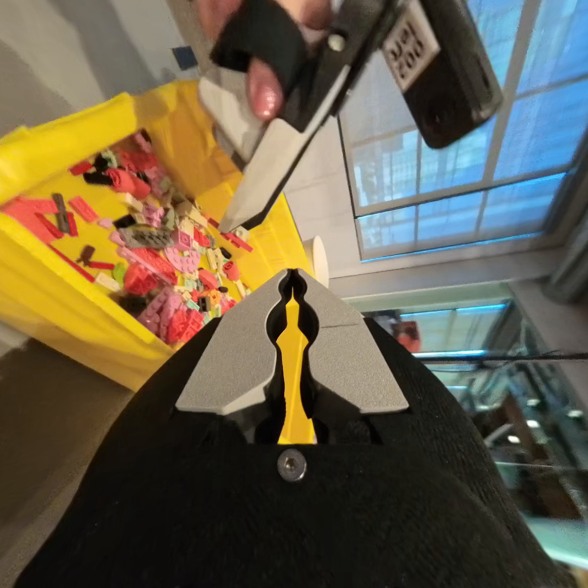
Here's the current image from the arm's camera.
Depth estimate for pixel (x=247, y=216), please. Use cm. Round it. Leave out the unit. 14
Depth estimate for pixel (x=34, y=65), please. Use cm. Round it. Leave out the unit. 15
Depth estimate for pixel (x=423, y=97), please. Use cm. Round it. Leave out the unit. 16
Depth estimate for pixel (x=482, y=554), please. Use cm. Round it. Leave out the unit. 4
